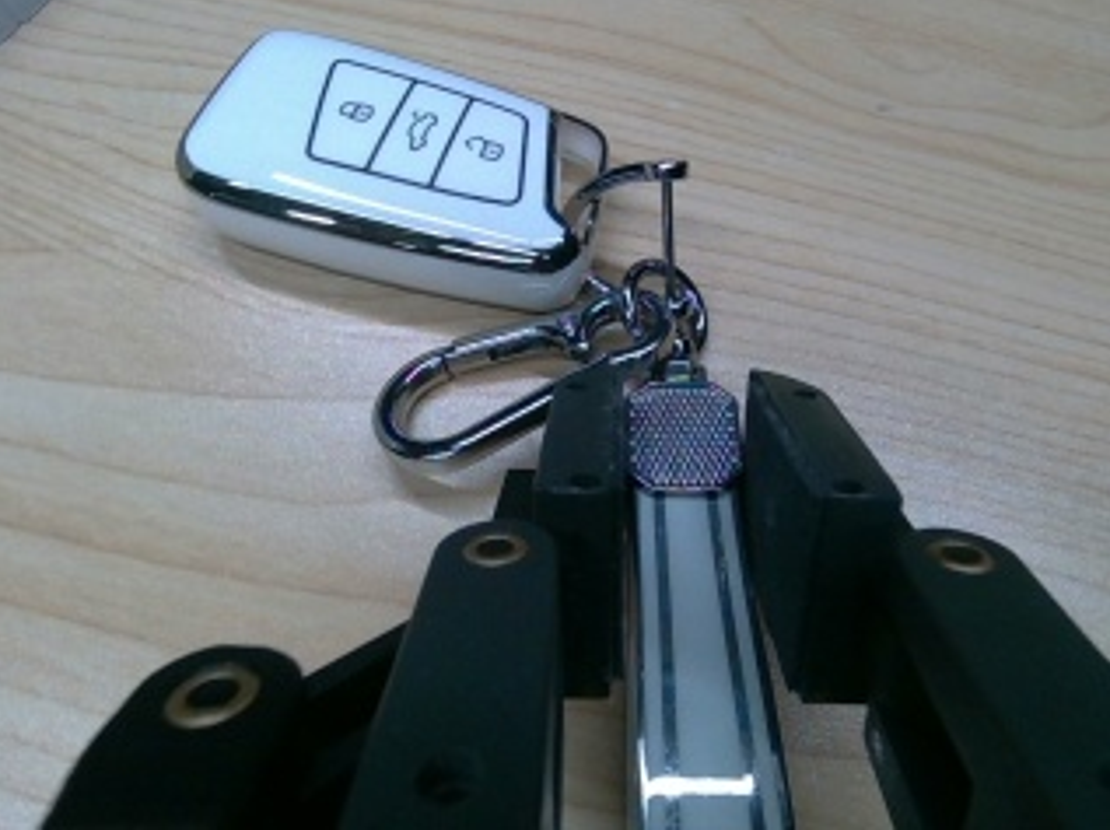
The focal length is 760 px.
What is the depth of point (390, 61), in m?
0.13
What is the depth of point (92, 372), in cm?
11.7
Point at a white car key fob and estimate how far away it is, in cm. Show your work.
Pixel: (369, 162)
Opposite edges: (200, 116), (591, 227)
Apparent size = √((591 - 200)² + (227 - 116)²) = 406 px
Actual size ≈ 6.4 cm
Depth = focal length × actual size / apparent size = 760 × 6.4 / 406 = 12.0 cm
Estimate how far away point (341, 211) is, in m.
0.11
